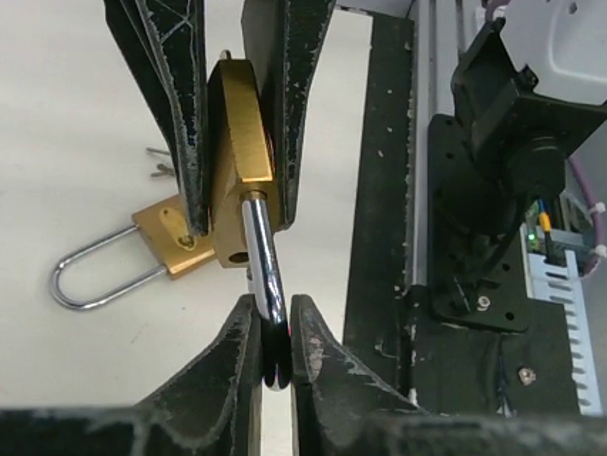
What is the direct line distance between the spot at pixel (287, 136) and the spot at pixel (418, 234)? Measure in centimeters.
29.3
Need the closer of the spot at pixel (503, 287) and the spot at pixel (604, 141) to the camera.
spot at pixel (503, 287)
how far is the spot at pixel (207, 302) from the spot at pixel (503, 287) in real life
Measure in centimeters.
20.6
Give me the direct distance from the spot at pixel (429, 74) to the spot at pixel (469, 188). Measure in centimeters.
18.7
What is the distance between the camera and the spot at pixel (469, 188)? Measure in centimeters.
39.4
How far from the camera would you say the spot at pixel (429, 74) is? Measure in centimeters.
53.8
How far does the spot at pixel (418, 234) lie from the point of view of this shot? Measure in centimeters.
42.1
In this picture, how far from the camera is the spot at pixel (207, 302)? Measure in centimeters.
36.5
